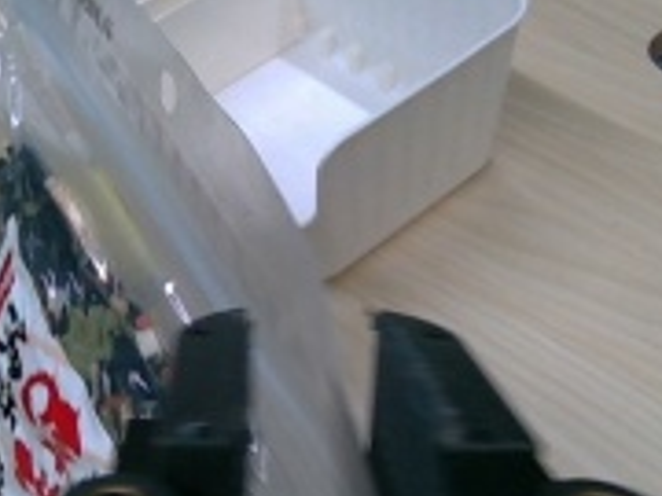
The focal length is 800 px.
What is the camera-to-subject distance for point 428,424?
3.10 inches

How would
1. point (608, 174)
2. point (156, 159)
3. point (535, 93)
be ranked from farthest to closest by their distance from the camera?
1. point (535, 93)
2. point (608, 174)
3. point (156, 159)

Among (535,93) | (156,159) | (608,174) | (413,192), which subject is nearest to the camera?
(156,159)

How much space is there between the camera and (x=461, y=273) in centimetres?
37.7

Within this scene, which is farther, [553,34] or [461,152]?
[553,34]

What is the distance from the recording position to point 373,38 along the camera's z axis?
0.450m

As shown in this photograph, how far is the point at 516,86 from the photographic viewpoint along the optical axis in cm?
45.6

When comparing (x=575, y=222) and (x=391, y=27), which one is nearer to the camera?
(x=575, y=222)

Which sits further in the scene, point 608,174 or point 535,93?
point 535,93

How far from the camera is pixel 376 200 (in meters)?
0.355

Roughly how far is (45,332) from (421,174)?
21.1 cm

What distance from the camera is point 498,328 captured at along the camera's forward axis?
355 mm

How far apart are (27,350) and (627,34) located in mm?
390

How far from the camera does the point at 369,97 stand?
0.456m

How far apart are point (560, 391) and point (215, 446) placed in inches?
11.10

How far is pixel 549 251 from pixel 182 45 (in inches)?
8.71

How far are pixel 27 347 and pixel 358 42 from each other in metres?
0.307

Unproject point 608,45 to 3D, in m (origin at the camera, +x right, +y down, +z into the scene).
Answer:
(0.150, -0.110, 0.470)

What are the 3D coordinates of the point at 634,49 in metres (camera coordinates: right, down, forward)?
(0.161, -0.106, 0.465)

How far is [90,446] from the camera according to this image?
0.192m

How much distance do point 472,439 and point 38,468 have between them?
0.552ft

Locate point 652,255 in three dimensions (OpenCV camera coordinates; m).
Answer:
(0.140, 0.004, 0.373)

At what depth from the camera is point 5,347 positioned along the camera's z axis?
0.210 meters
